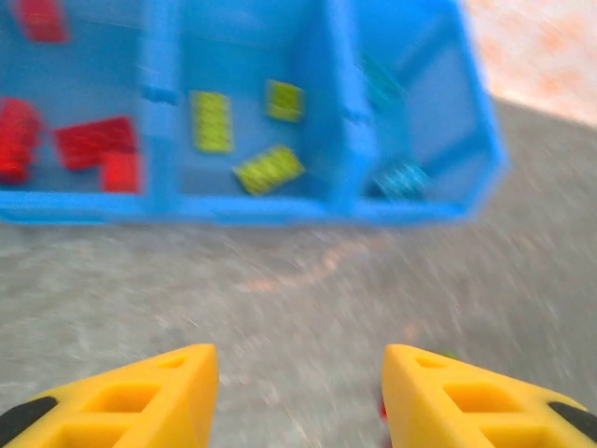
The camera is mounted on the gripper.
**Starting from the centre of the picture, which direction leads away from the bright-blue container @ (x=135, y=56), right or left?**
Right.

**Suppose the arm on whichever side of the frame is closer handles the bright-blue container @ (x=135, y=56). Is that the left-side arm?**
Yes.

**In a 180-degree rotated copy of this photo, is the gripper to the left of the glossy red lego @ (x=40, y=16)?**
Yes.

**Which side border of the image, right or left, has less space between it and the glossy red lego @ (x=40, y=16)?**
Left.

